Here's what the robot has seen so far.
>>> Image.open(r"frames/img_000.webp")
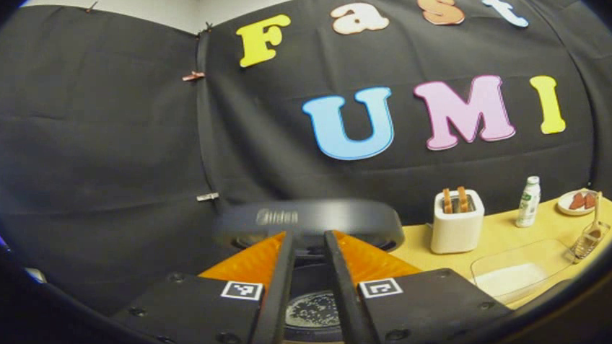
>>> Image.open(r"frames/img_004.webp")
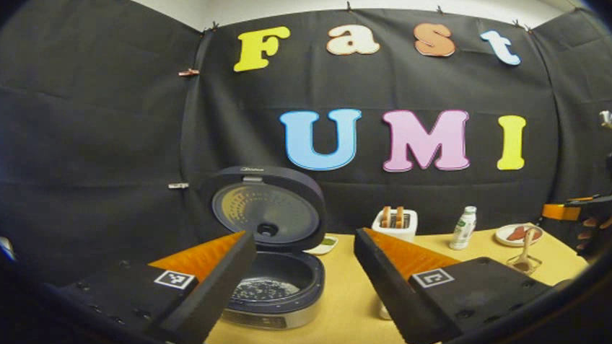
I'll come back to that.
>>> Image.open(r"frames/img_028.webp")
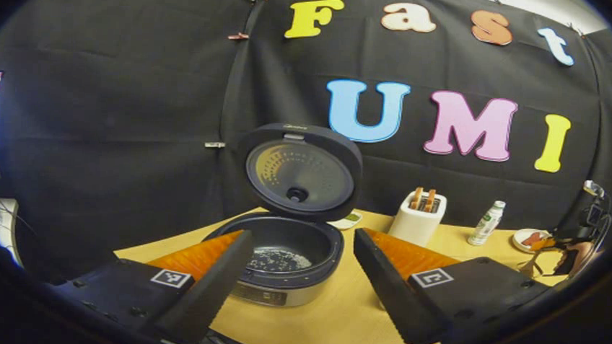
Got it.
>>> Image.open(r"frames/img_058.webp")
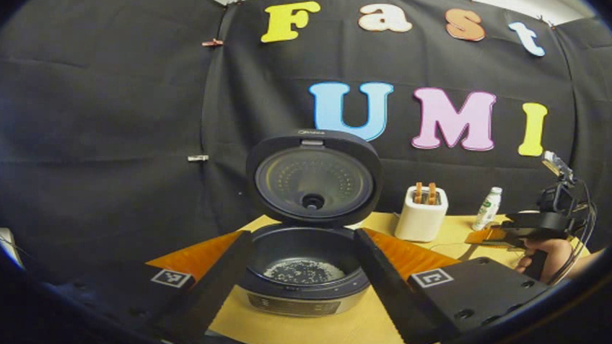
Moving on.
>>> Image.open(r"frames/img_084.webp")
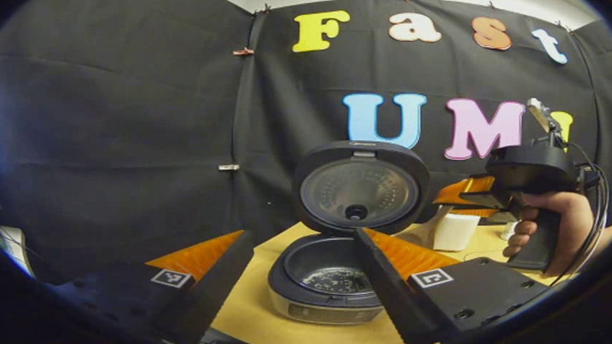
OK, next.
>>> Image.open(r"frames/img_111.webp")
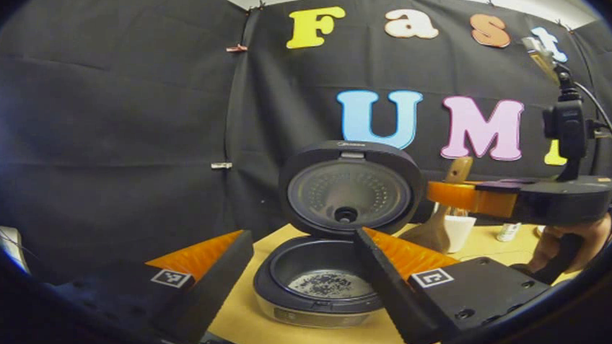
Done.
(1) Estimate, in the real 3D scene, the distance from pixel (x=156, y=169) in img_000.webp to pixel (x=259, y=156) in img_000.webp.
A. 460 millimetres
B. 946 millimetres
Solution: A
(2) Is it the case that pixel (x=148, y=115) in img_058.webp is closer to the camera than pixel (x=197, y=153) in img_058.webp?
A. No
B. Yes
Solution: B
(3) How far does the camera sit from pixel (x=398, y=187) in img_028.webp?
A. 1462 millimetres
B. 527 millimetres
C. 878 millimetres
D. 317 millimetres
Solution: C
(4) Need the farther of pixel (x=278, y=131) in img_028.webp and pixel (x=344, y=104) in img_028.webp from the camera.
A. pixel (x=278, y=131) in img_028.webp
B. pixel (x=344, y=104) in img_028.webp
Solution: B
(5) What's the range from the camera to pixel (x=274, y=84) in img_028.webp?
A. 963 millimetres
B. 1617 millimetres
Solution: A
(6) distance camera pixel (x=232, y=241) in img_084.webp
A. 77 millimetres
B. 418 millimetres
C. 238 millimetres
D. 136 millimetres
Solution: D
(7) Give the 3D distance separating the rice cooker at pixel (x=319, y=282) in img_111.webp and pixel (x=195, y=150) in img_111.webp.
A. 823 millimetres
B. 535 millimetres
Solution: A
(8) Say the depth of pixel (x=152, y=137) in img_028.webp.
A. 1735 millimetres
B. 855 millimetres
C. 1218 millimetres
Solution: B
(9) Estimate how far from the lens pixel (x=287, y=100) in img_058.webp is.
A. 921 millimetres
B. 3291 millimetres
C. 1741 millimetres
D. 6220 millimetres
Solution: A
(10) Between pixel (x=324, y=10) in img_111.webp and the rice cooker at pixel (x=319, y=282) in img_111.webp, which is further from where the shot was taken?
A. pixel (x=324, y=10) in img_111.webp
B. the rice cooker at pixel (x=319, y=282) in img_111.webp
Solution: A
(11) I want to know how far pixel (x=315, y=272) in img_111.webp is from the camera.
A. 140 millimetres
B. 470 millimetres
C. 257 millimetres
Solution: B
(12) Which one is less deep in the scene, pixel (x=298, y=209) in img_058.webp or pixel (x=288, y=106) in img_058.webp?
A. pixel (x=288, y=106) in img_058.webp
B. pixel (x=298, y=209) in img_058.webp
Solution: B
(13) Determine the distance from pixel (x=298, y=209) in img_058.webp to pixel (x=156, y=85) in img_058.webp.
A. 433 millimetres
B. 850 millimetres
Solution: B
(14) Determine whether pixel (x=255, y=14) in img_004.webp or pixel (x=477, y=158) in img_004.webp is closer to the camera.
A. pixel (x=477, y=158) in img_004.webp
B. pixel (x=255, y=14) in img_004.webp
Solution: A
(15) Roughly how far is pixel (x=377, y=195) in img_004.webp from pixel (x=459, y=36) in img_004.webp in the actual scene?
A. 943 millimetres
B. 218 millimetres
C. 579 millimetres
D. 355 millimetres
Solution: A
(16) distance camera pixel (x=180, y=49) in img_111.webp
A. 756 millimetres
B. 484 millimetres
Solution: A
